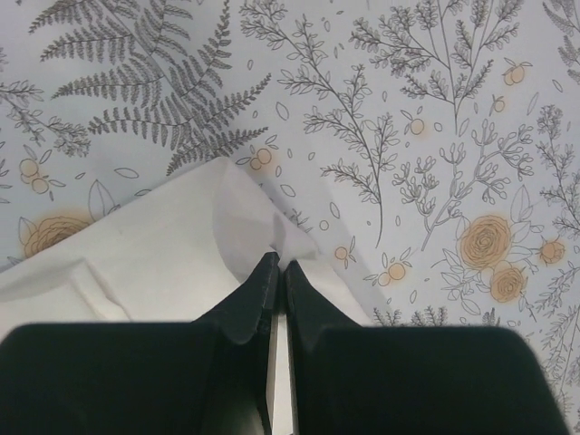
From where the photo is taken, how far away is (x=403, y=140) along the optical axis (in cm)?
21.2

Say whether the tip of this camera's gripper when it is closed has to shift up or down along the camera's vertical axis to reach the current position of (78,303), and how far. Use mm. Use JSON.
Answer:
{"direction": "down", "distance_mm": 31}

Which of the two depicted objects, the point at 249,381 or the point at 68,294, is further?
the point at 68,294

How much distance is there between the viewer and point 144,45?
0.179 meters

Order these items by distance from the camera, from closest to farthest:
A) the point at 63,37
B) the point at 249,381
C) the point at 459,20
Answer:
the point at 249,381, the point at 63,37, the point at 459,20

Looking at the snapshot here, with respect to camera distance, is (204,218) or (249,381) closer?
(249,381)

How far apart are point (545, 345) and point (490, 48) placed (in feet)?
0.742

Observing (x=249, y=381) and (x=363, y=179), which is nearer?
(x=249, y=381)

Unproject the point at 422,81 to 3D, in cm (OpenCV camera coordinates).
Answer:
(8.1, -8.1, 20.4)

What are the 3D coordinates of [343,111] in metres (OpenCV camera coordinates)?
(0.034, -0.063, 0.202)

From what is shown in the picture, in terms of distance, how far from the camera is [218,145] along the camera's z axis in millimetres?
197

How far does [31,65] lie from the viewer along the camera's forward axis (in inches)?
6.84

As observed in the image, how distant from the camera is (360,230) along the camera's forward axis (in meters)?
0.224

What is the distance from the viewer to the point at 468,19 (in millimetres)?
199

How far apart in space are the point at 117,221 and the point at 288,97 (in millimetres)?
118

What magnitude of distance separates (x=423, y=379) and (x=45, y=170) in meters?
0.213

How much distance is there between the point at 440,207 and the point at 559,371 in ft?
0.614

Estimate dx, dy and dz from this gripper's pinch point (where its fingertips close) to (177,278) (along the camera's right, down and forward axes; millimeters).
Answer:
(-62, 17, 65)

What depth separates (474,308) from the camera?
0.254 meters

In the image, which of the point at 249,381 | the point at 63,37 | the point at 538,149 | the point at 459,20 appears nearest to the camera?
the point at 249,381

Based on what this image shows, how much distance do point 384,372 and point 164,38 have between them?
0.195 metres

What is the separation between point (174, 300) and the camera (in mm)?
218

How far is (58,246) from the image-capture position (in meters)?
0.197

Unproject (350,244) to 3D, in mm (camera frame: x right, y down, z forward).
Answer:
(43, 15, 225)

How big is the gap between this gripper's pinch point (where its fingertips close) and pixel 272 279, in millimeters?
37

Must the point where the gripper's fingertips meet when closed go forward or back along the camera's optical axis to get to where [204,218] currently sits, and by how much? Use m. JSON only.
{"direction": "forward", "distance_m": 0.057}

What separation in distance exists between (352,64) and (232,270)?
13.6cm
